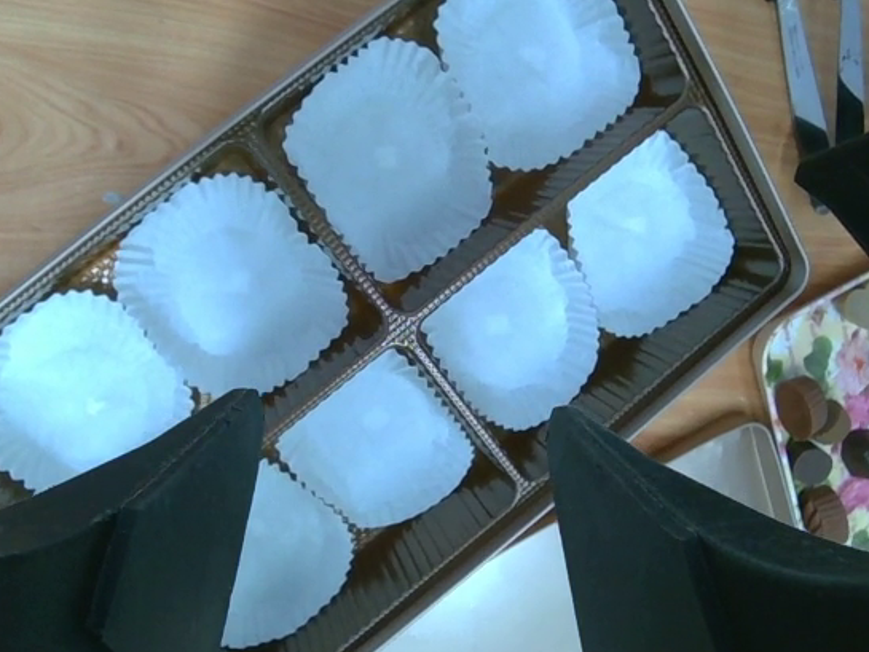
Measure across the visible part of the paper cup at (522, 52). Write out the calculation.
Real size ≈ 7.1 cm
Edge pixels: (459, 83), (616, 8)
Apparent size = sqrt((616 - 459)^2 + (83 - 8)^2) = 174 px
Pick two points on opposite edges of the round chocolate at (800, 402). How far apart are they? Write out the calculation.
Real size ≈ 3.4 cm
Edge pixels: (797, 378), (805, 438)
Apparent size = sqrt((805 - 797)^2 + (438 - 378)^2) = 61 px
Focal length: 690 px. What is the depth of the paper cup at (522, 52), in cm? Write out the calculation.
Distance = focal length * real size / apparent size = 690 * 7.1 / 174 = 28.2 cm
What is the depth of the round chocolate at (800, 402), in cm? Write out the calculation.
Distance = focal length * real size / apparent size = 690 * 3.4 / 61 = 38.5 cm
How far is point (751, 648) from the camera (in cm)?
6.1
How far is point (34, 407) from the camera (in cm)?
27.8
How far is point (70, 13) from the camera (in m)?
0.26
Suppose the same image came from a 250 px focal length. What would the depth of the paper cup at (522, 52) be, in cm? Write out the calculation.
Distance = focal length * real size / apparent size = 250 * 7.1 / 174 = 10.2 cm
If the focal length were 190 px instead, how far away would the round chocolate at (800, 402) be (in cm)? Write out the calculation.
Distance = focal length * real size / apparent size = 190 * 3.4 / 61 = 10.6 cm
